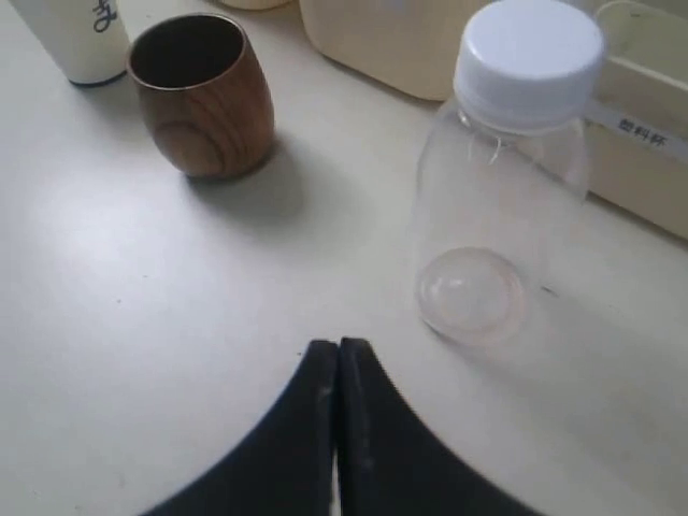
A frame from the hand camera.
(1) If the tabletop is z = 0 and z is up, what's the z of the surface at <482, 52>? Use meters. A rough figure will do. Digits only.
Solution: 0.15
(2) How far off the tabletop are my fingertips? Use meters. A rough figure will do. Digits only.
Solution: 0.13
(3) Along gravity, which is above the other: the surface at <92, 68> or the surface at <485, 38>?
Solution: surface at <485, 38>
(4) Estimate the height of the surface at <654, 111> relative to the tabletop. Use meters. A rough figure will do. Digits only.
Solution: 0.08
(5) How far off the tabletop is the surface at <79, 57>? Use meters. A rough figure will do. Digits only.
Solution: 0.03
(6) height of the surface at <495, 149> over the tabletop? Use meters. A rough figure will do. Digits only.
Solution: 0.12
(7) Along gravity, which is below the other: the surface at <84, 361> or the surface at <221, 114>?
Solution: surface at <84, 361>
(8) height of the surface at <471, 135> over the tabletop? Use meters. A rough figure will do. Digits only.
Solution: 0.13
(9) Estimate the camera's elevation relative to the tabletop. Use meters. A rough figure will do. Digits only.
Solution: 0.25
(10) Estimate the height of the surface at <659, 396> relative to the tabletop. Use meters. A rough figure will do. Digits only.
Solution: 0.00
